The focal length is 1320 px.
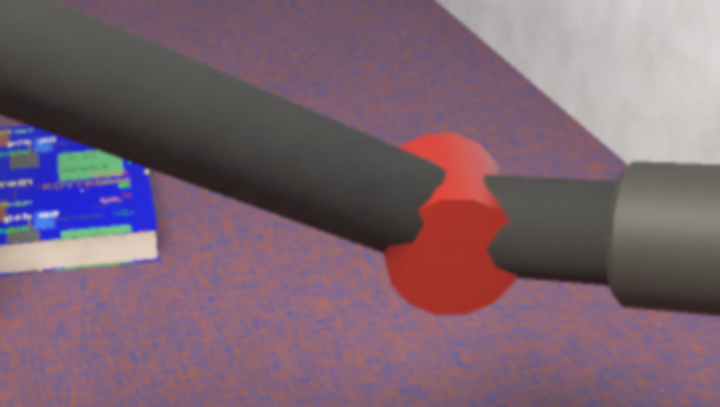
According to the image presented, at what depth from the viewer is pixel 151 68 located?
420 mm

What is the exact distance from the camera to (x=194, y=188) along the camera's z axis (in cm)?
94.2

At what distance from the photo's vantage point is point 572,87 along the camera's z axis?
104.7 centimetres

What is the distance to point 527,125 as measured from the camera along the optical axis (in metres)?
1.040

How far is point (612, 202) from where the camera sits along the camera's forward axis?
0.481 metres

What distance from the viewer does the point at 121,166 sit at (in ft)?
3.016

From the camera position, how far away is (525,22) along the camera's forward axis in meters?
1.110
